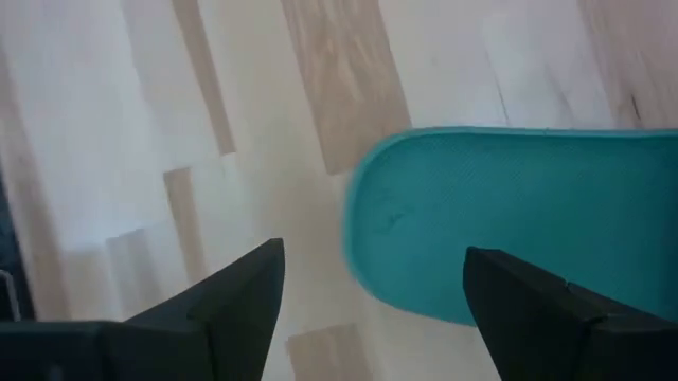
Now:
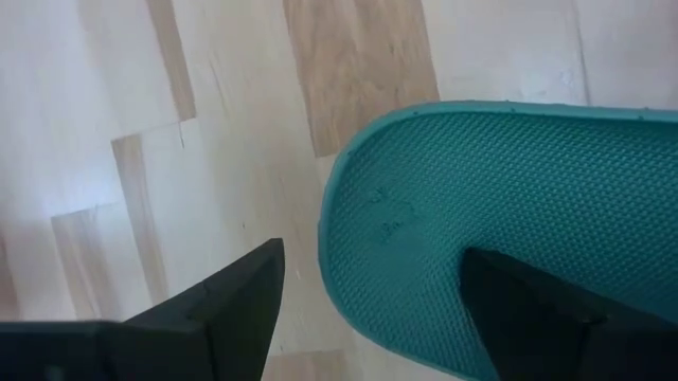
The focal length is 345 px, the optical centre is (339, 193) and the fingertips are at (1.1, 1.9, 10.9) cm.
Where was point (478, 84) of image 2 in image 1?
[438, 118]
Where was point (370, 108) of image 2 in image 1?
[365, 140]
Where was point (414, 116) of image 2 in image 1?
[405, 139]
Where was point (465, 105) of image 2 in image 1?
[438, 129]
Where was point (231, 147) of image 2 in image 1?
[264, 173]
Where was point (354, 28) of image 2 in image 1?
[353, 90]
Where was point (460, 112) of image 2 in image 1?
[436, 134]
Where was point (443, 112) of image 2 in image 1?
[425, 135]
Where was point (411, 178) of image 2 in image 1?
[406, 182]
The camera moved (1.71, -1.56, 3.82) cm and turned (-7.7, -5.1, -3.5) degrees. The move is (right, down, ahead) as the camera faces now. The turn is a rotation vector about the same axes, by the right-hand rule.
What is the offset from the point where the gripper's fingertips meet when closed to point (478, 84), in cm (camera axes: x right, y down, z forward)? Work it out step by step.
Match in image 1: (438, 118)
Lens distortion: small, but the parallax is too slight for a reliable depth
Depth by eye ≈ 9.7 cm
Right of the camera = (x - centre x) * depth / focal length = (478 - 339) * 9.7 / 345 = 3.9 cm
Down from the camera = (y - centre y) * depth / focal length = (84 - 193) * 9.7 / 345 = -3.1 cm
From the fingertips = (right, down, depth) - fingertips = (3.9, -3.1, 9.7) - (1.1, 1.9, 10.9) = (2.8, -5.0, -1.2) cm
Would closing now pinch that exact spot? no
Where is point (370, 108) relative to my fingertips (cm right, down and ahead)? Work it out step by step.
Match in image 1: (365, 140)
Lens distortion: small
Corrected for the turn = (365, 140) rotated by (7.7, 5.1, 3.5) degrees = (402, 93)
Disparity in x = 402 - 370 = 32 px
Pixels from centre = 402 - 339 = 63 px
Depth = (focal length * move right - pixels from centre * move ahead) / disparity = (345 * 1.71 - 63 * 3.82) / 32 = (589.95 - 240.66) / 32 = 349.29 / 32 = 10.9 cm
Right of the camera = (x - centre x) * depth / focal length = (370 - 339) * 10.9 / 345 = 1.0 cm
Down from the camera = (y - centre y) * depth / focal length = (108 - 193) * 10.9 / 345 = -2.7 cm
From the fingertips = (right, down, depth) - fingertips = (1.0, -2.7, 10.9) - (1.1, 1.9, 10.9) = (-0.1, -4.6, 0.0) cm
Would closing now pinch that exact spot? no
